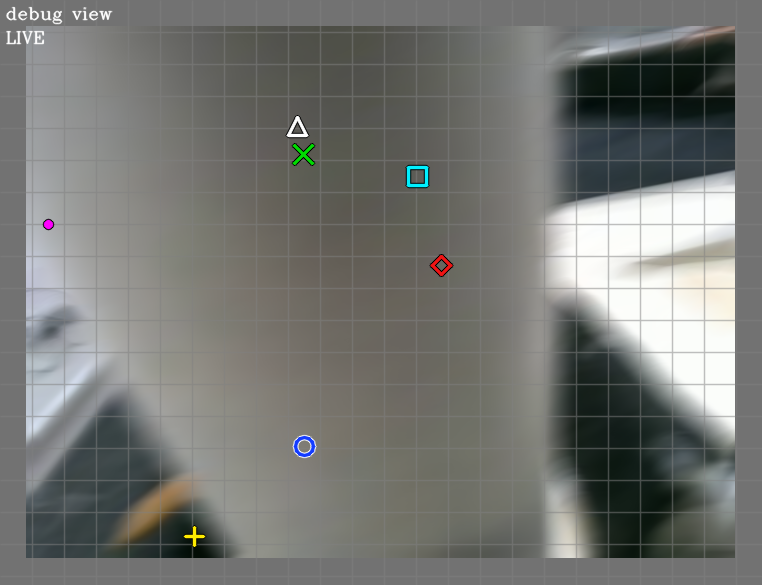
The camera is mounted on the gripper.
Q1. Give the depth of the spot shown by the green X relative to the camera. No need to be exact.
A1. 4 cm

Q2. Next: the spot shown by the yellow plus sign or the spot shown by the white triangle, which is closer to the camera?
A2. the spot shown by the white triangle

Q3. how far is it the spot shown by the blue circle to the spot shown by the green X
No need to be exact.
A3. 4 cm

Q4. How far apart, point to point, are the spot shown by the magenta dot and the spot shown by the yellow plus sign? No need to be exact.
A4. 5 cm

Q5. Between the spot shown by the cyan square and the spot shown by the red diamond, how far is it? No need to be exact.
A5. 1 cm

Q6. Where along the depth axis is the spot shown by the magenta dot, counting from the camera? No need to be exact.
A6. 5 cm

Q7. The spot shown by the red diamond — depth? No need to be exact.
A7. 5 cm

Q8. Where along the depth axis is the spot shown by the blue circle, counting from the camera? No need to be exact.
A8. 6 cm

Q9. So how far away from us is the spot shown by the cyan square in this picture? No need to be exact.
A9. 5 cm

